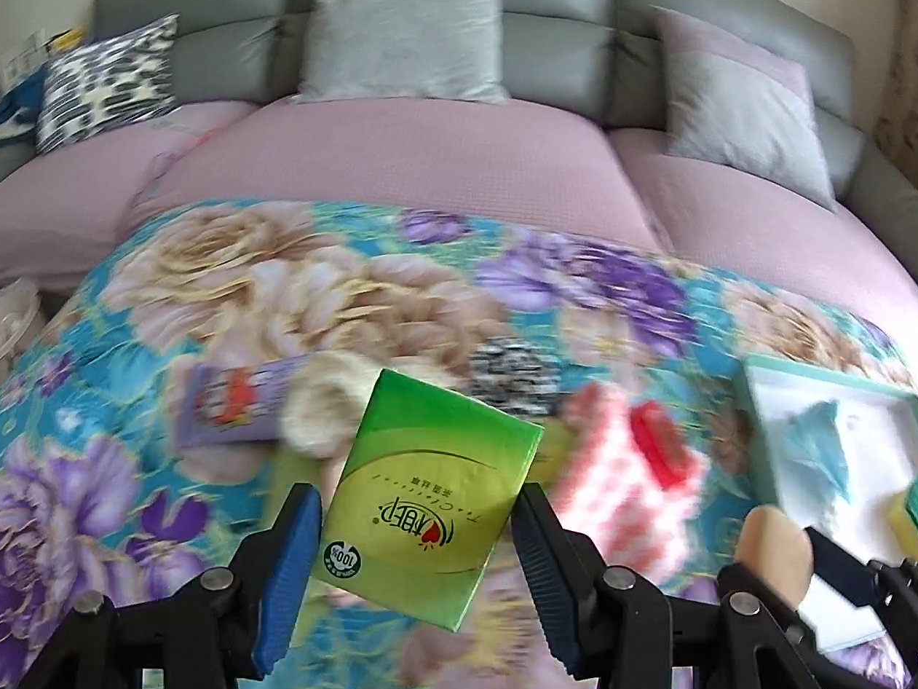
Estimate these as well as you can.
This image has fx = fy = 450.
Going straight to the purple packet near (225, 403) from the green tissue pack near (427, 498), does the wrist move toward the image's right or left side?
left
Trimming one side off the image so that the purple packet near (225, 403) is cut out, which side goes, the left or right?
left
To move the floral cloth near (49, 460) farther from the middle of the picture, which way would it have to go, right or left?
left
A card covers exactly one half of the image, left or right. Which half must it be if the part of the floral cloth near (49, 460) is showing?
right
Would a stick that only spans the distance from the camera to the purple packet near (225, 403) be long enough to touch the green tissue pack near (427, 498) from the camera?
yes
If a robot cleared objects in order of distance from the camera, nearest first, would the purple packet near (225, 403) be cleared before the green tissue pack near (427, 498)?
no
